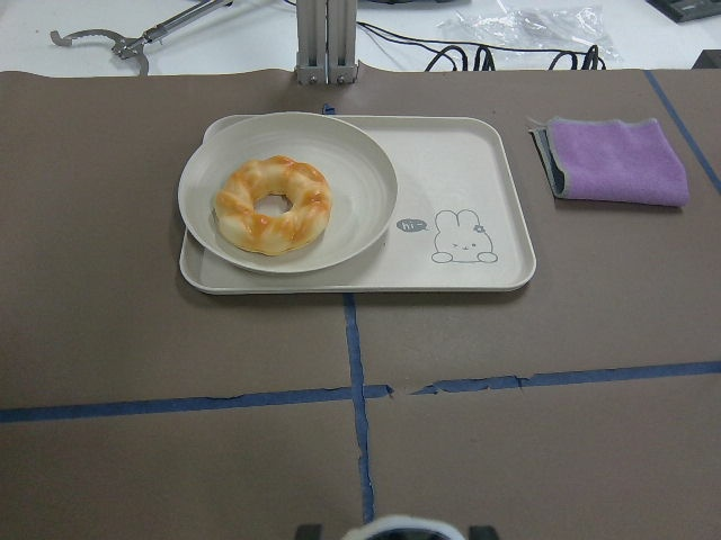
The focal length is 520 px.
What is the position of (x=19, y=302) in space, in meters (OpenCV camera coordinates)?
(-0.278, 0.024, 0.426)

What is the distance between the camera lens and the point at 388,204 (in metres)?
0.484

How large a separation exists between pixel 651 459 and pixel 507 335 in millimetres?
133

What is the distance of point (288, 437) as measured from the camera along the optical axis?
0.373 meters

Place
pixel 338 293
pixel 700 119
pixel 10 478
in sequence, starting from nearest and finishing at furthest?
pixel 10 478 → pixel 338 293 → pixel 700 119

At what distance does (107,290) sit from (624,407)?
1.386 feet

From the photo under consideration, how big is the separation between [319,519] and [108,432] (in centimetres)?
16.1

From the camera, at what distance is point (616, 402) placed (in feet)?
1.314

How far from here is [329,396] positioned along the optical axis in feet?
1.288

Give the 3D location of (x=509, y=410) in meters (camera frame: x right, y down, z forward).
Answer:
(0.111, 0.103, 0.393)

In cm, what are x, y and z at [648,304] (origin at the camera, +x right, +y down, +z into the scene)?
(24.9, 2.7, 45.4)

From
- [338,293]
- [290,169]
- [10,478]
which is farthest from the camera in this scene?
[290,169]

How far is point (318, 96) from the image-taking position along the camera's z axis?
23.43 inches

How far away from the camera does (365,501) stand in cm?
35.2

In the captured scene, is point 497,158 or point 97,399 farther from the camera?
point 497,158

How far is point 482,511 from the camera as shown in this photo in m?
0.352

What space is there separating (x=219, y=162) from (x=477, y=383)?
0.312 m

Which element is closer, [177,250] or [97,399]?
[97,399]

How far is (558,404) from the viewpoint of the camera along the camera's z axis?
0.398m

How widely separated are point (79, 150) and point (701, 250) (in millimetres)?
615

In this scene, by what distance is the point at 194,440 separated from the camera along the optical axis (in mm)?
369

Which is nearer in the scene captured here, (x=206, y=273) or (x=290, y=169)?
(x=206, y=273)

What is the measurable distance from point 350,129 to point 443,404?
0.283 m
